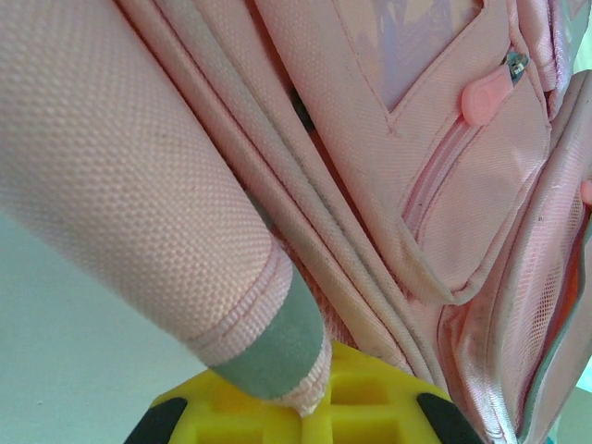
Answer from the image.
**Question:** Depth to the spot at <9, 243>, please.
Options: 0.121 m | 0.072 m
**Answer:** 0.121 m

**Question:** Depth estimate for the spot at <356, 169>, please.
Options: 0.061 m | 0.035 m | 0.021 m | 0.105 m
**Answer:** 0.105 m

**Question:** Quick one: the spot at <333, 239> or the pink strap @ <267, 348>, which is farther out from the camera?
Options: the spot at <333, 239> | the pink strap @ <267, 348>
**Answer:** the spot at <333, 239>

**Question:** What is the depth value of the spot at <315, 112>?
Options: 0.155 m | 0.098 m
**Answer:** 0.098 m

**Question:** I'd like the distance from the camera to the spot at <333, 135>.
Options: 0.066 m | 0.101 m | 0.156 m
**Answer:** 0.101 m

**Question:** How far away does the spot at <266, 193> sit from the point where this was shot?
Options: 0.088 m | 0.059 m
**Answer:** 0.088 m

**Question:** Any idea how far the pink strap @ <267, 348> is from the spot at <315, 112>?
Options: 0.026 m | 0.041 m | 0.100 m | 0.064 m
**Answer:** 0.064 m

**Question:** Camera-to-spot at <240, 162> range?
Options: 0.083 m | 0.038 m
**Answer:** 0.083 m

